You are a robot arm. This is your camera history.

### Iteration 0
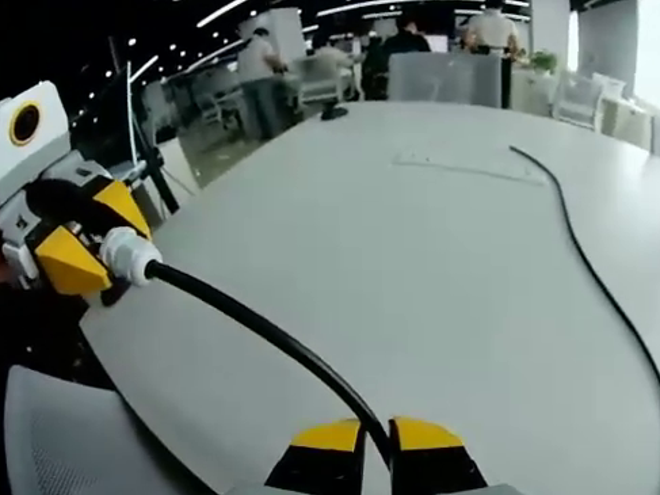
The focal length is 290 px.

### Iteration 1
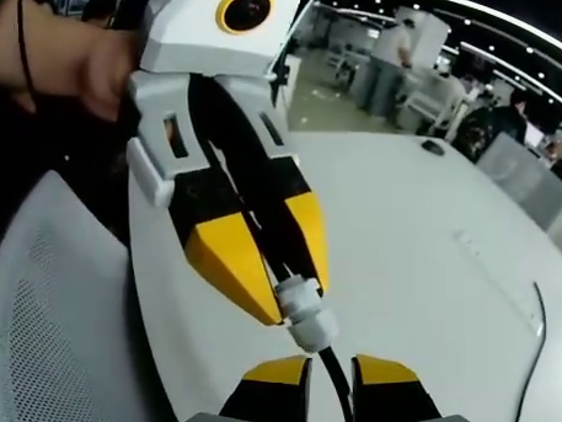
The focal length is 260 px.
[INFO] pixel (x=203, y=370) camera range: 223 mm
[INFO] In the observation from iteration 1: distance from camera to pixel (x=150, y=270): 302 mm
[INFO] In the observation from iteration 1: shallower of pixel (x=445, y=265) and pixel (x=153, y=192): Pixel (x=153, y=192)
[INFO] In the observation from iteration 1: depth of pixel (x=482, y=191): 695 mm
